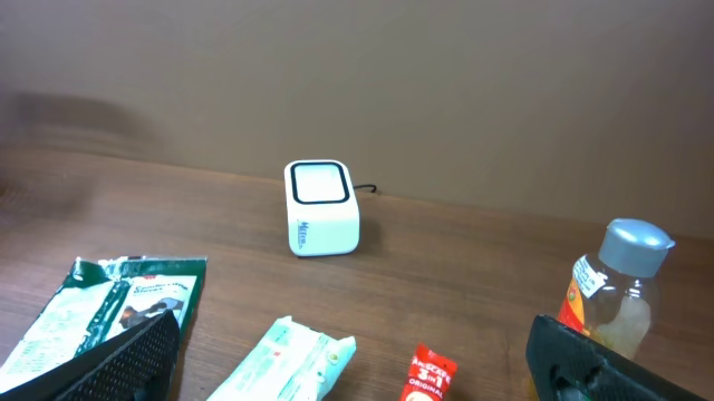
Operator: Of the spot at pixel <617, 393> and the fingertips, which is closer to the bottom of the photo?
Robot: the spot at pixel <617, 393>
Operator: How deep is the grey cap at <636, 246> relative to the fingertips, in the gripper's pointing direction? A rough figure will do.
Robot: 10 cm
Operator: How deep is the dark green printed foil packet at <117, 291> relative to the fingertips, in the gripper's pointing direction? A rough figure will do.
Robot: 21 cm
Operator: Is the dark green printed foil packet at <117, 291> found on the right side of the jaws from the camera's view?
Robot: nope
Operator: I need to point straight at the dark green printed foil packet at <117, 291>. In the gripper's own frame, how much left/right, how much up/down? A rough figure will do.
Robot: left 24 cm, then down 16 cm
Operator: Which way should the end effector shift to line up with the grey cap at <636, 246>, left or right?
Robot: right
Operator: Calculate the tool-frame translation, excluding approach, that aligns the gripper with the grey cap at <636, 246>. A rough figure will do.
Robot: right 16 cm, then down 4 cm
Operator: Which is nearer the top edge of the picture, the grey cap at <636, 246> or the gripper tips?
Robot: the grey cap at <636, 246>
